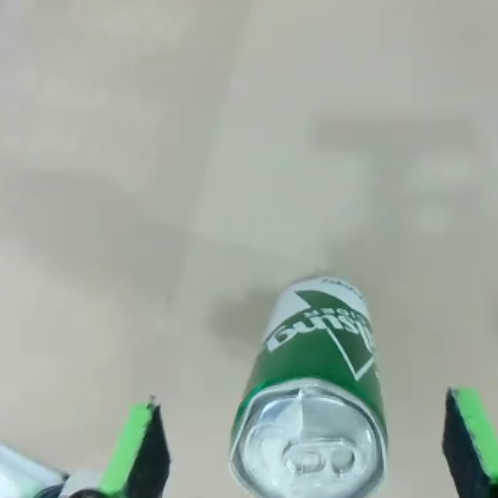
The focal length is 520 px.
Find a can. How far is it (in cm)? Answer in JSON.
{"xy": [309, 448], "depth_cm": 15.1}
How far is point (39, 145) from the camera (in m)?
0.274
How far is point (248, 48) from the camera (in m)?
0.260
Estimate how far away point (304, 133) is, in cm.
26.6
